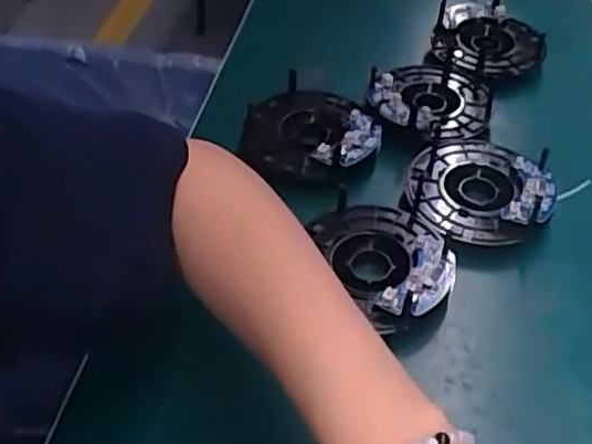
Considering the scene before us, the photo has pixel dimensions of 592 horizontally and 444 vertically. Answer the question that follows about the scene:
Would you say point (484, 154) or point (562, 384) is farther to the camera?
point (484, 154)

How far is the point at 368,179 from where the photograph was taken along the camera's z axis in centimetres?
49.7

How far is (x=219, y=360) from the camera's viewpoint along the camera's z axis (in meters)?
0.333

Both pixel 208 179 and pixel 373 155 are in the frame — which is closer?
pixel 208 179

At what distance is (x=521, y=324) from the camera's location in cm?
41.6

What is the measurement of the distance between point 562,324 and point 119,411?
263 mm

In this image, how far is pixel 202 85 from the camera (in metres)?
0.871

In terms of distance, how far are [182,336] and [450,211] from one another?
8.56 inches

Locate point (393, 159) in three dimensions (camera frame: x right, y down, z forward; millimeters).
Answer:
(74, -47, 515)

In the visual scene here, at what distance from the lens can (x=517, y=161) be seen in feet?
1.600

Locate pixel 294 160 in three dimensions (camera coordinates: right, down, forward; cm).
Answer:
(-0.1, -4.5, 50.1)

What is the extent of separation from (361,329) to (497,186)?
24.3 centimetres

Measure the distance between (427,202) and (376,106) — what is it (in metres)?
0.104

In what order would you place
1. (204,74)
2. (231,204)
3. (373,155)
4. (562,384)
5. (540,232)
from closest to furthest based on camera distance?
(231,204), (562,384), (540,232), (373,155), (204,74)

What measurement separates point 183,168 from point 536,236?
0.245m

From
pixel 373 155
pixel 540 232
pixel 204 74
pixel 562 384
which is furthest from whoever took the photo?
pixel 204 74

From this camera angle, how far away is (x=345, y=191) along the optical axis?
45.4 centimetres

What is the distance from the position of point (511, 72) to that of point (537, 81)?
0.025 meters

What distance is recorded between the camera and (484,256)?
45.4 cm

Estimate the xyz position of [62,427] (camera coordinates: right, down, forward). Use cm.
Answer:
(-11.3, 9.9, 33.7)

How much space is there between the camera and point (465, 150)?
0.509 meters

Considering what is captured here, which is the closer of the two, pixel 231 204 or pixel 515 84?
pixel 231 204

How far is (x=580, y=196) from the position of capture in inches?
19.46
